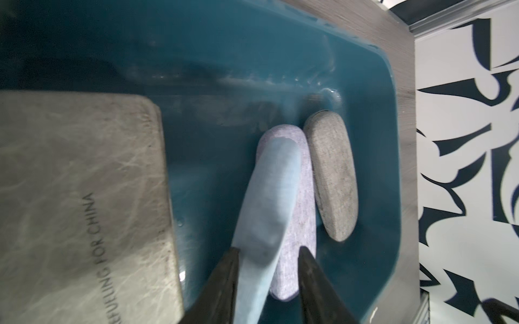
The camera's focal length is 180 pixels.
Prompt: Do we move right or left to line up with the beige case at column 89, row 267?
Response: left

